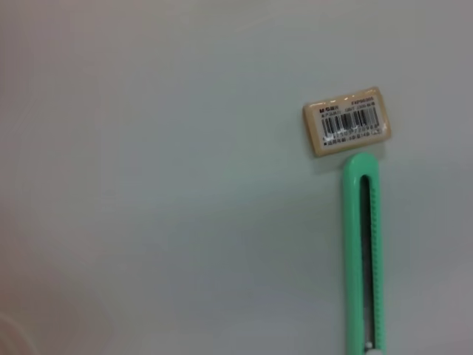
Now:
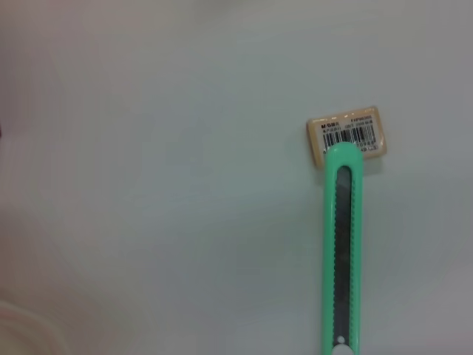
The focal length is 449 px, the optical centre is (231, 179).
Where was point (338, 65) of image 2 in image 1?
[335, 44]
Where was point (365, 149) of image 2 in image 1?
[368, 133]
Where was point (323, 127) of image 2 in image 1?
[321, 112]
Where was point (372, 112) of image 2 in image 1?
[374, 94]
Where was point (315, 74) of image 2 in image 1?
[312, 54]
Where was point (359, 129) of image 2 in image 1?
[361, 112]
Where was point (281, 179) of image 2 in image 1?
[277, 168]
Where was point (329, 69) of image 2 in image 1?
[327, 48]
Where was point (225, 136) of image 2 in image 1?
[216, 124]
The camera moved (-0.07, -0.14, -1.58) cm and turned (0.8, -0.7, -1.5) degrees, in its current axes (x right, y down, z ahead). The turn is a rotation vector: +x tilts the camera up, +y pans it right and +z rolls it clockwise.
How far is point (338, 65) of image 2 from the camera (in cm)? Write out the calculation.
In image 1: (335, 44)
Lens distortion: small
With the camera's turn undone = (335, 44) rotated by (-0.8, 0.7, 1.5) degrees = (344, 53)
Parallax in y = 53 - 65 = -12 px
Pixels from centre = 53 - 179 = -126 px
Depth = (focal length · move down - pixels from centre · move ahead) / parallax = (449 · (-0.14) - (-126) · (-1.58)) / (-12) = (-62.86 - 199.08) / (-12) = -261.94 / (-12) = 21.8 cm
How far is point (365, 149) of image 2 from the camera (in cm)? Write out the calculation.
In image 1: (368, 133)
Lens distortion: small
With the camera's turn undone = (368, 133) rotated by (-0.8, 0.7, 1.5) degrees = (375, 143)
Parallax in x = 375 - 365 = 10 px
Pixels from centre = 375 - 231 = 144 px
Depth = (focal length · move right - pixels from centre · move ahead) / parallax = (449 · (-0.07) - 144 · (-1.58)) / 10 = (-31.43 - (-227.52)) / 10 = 196.09 / 10 = 19.6 cm
